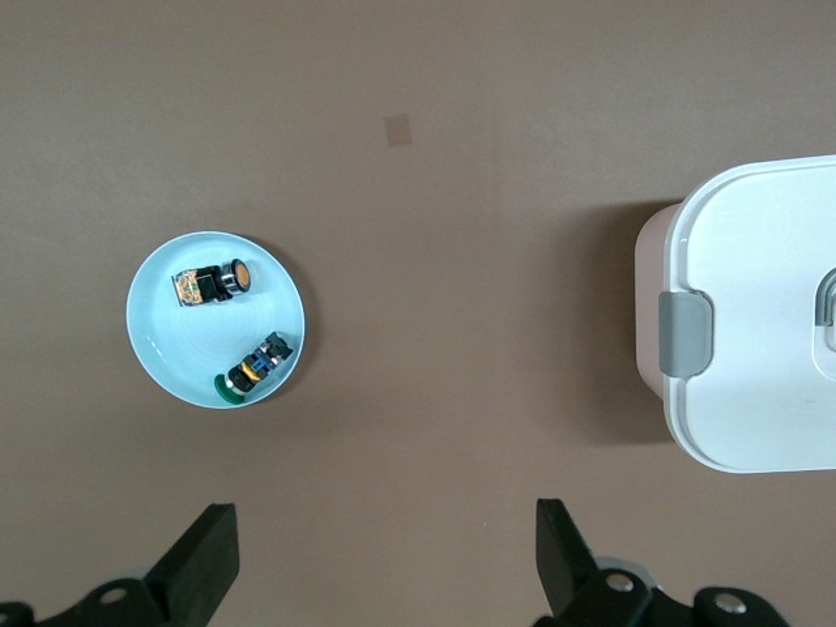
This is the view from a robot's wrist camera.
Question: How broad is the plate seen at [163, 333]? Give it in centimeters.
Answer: About 18.8 cm.

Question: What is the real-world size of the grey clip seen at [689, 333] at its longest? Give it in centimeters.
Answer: About 6.7 cm.

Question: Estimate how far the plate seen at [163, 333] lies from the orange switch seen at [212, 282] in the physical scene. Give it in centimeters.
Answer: About 9.8 cm.

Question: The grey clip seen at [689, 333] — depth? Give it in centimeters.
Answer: About 37.2 cm.

